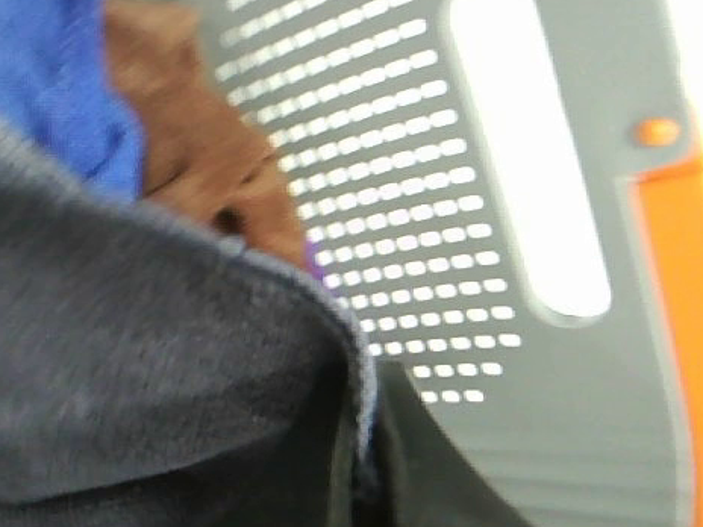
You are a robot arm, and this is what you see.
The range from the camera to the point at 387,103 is 0.255 m.
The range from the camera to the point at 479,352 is 0.277 m.
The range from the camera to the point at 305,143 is 0.281 m.
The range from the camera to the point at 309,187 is 0.290 m.
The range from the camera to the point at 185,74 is 0.243 m.
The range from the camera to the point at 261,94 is 0.280 m.
